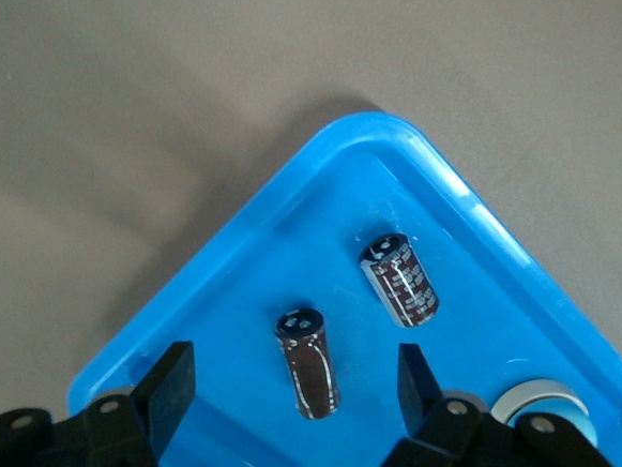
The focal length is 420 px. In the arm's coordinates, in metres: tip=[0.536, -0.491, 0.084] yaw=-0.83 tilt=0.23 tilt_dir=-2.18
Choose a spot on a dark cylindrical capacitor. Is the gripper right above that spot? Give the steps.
Dark cylindrical capacitor: pixel (300, 330)
Spot straight below the gripper: (296, 273)
Error right in the image ≈ 0.001 m
Error up in the image ≈ -0.028 m
Image right, in the arm's axes = (cos(yaw), sin(yaw)) = (cos(-0.83), sin(-0.83)) = (0.675, -0.738)
Image up, in the arm's axes = (-sin(yaw), cos(yaw)) = (0.738, 0.675)
Move = error right × image right + error up × image up = 0.001 × (0.675, -0.738) + (-0.028) × (0.738, 0.675) = (-0.020, -0.020) m
Goal = tip + move = (0.536, -0.491) + (-0.020, -0.020) = (0.516, -0.511) m
Length of the move = √((-0.020)² + (-0.020)²) = 0.028 m
Lined up (within 0.02 m)? 0.028 ≥ 0.02, so no
